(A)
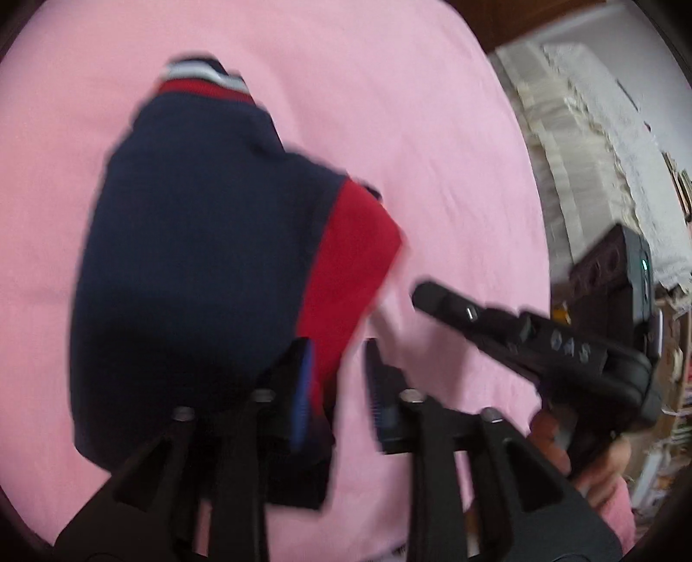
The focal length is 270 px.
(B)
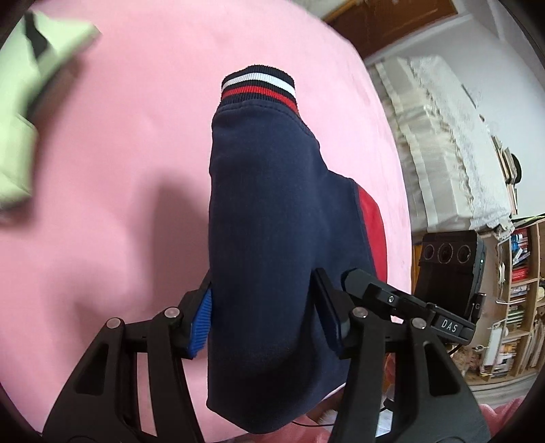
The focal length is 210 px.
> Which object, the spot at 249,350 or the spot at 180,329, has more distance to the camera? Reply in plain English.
The spot at 249,350 is deeper.
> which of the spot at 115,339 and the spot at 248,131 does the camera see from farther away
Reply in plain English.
The spot at 248,131 lies farther out.
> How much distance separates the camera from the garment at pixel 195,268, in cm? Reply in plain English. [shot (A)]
Around 11.9 centimetres.
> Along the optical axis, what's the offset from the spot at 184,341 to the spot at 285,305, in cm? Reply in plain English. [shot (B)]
Just about 3.6 centimetres.
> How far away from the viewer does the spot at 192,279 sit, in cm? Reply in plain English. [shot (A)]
It's roughly 11.8 centimetres from the lens.
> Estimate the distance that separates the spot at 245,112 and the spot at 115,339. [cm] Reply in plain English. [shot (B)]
Roughly 13.0 centimetres.
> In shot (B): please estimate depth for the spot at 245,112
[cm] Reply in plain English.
I'd estimate 10.9 centimetres.
